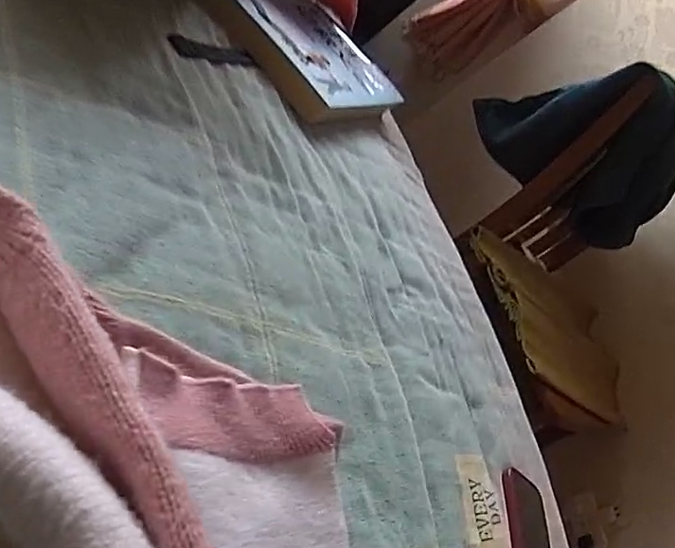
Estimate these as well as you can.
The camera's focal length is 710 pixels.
- At what distance from the camera does point 417,107 appear?
- 86.9 inches.
- Say whether point 205,371 is located less than 6.7 inches from the camera that shot this.
- No.
- I want to know how far point 157,220 is from the camera.
- 16.7 inches.
- What's the camera depth reading for point 307,50?
- 30.9 inches.
- how far apart point 516,208 and point 150,31
- 38.5 inches.
- Would point 150,31 be more than 46 inches from the camera in this shot?
- No.
- what is distance of point 516,208 to the camera
- 55.1 inches.
- What is the direct line distance between point 417,107 and point 307,50?
- 58.1 inches.
